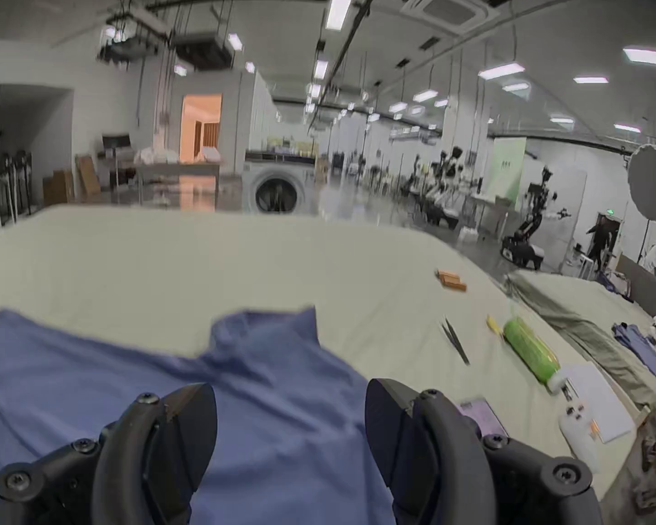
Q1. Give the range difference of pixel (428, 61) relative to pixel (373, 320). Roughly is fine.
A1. 507 cm

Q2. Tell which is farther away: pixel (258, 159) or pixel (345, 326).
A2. pixel (258, 159)

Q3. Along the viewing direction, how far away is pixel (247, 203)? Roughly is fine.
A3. 206 cm

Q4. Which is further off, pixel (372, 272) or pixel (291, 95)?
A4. pixel (291, 95)

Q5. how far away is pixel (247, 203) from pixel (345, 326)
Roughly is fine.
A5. 187 cm

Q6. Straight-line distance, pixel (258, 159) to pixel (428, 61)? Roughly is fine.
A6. 692 cm

